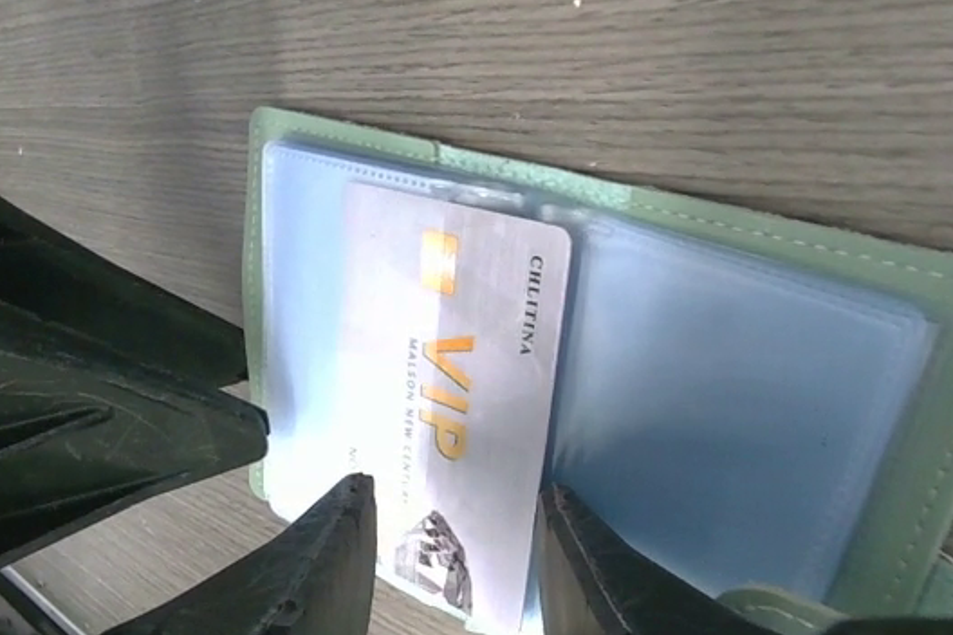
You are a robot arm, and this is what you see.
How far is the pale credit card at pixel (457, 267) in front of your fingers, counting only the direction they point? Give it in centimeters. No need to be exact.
4cm
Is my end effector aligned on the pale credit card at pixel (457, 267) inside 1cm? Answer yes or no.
no
